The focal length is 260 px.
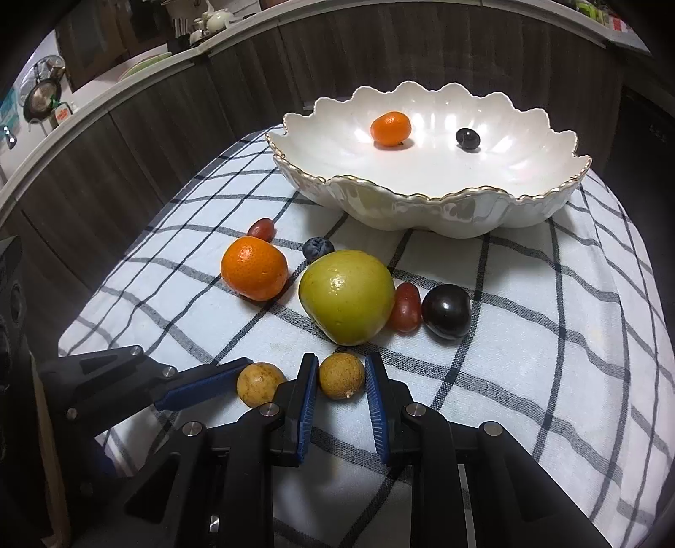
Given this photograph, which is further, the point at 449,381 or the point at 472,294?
the point at 472,294

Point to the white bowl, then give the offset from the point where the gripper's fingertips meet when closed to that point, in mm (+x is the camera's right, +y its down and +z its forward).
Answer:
[443,207], offset (47, -76, -18)

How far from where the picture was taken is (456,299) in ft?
0.392

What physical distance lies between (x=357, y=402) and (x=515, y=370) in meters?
0.083

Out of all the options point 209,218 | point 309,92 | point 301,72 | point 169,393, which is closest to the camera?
point 169,393

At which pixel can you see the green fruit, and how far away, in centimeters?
[347, 296], 11.1 centimeters

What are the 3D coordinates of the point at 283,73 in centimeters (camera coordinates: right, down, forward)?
(-18.9, -70.9, 61.3)

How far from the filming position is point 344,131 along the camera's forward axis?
0.264m

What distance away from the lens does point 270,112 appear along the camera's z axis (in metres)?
0.763

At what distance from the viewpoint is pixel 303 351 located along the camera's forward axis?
0.466 feet

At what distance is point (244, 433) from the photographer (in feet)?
0.215

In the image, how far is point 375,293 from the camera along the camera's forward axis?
0.373ft

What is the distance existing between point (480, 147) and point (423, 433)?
0.290 meters

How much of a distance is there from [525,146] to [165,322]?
372mm

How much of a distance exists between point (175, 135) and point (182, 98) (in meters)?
0.152

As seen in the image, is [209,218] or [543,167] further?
[209,218]

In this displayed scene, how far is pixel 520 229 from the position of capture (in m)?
0.161

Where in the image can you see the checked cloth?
[570,337]

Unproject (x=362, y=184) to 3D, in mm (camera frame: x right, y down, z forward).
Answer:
(10, -48, 110)

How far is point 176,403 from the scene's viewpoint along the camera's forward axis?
102 mm
